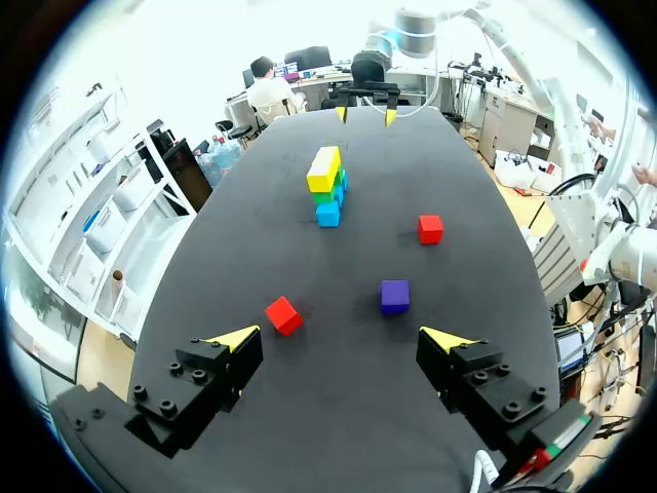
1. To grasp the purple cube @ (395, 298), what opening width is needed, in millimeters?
Close to 32 mm.
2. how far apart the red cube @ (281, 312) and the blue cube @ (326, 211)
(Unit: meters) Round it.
0.17 m or so.
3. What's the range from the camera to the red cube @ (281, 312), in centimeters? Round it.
It's 24 cm away.
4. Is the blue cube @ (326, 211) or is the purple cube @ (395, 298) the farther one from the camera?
The blue cube is the more distant one.
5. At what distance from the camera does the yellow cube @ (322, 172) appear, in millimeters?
Maybe 291 mm.
